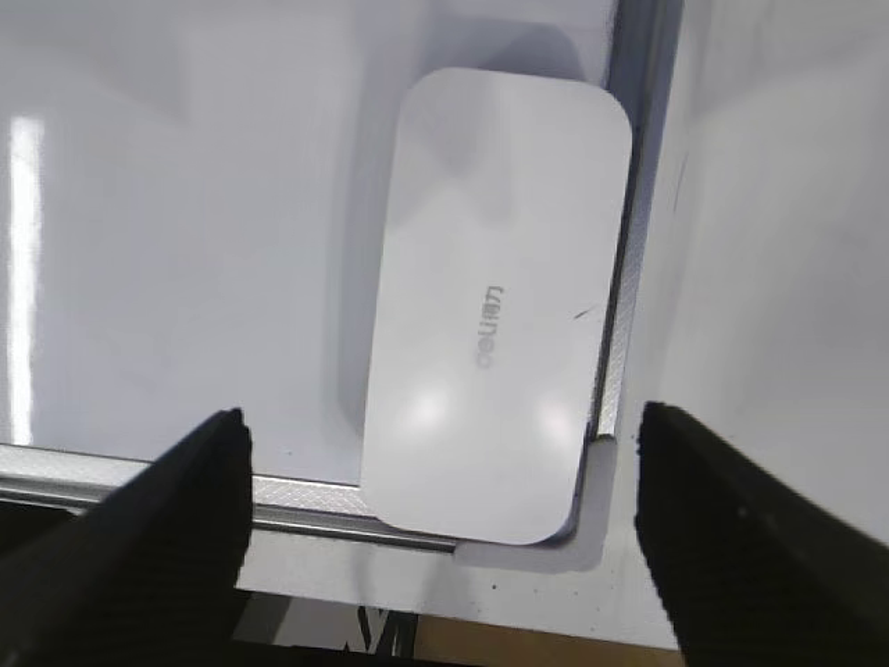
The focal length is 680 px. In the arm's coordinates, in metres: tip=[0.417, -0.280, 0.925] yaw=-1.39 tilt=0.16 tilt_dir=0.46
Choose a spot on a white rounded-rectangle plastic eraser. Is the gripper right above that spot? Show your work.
White rounded-rectangle plastic eraser: pixel (489, 307)
Spot straight below the gripper: (447, 340)
Gap right in the image ≈ 0.011 m
Gap up in the image ≈ 0.009 m
Image right, in the arm's axes = (cos(yaw), sin(yaw)) = (cos(-1.39), sin(-1.39)) = (0.180, -0.984)
Image up, in the arm's axes = (-sin(yaw), cos(yaw)) = (0.984, 0.180)
Move = gap right × image right + gap up × image up = 0.011 × (0.180, -0.984) + 0.009 × (0.984, 0.180) = (0.011, -0.009) m
New position = tip + move = (0.417, -0.280) + (0.011, -0.009) = (0.428, -0.289) m
Distance to move = √(0.011² + (-0.009)²) = 0.014 m
Lined up (within 0.02 m)? 0.014 < 0.02, so yes
